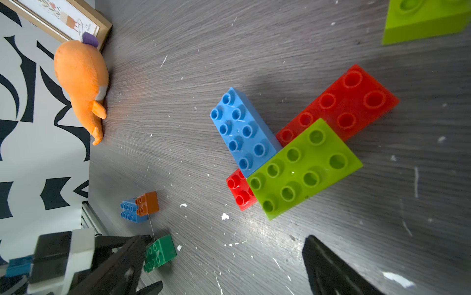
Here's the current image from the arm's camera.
the lime brick at (316,160) distance from fingertips: 0.067 meters.
the blue brick at (252,143) forward distance from tips along the tool axis: 0.048 meters.
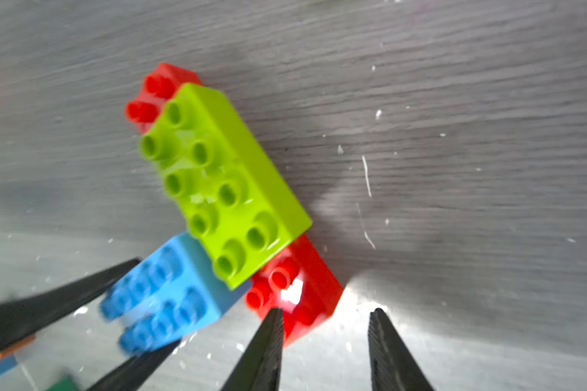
the toy at (245,214) distance from fingertips: 0.048 meters.
the blue brick at (171,297) forward distance from tips along the tool axis: 0.007 meters.
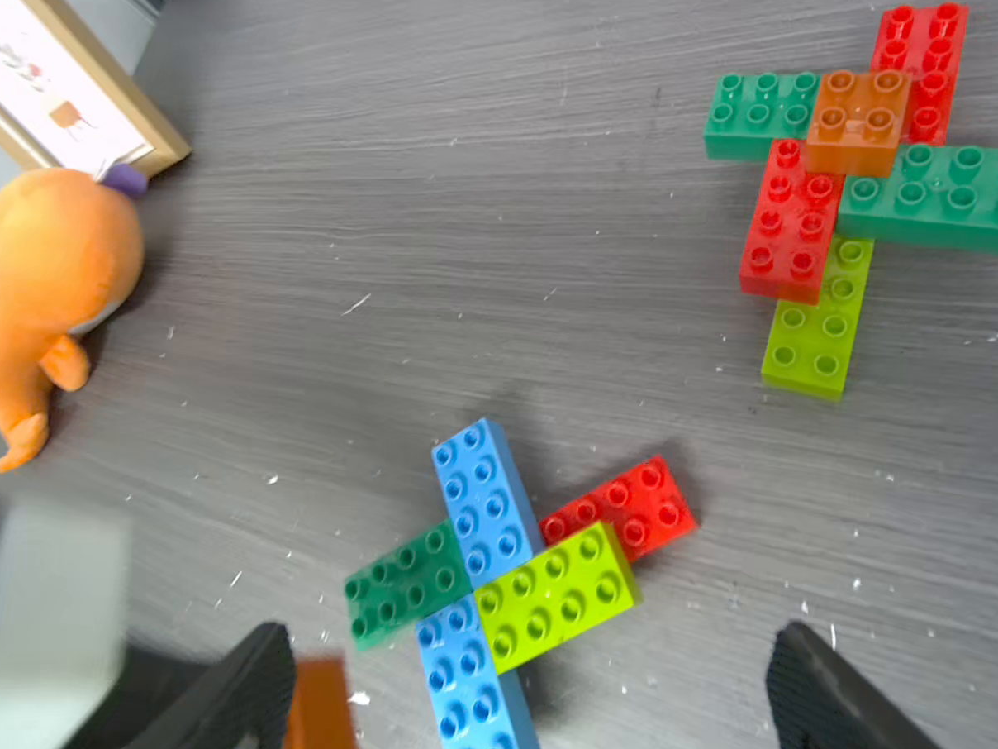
the orange brick at (853,138) distance from fingertips: 0.212 meters.
the blue brick at (478,700) forward distance from tips along the tool axis: 0.074 meters.
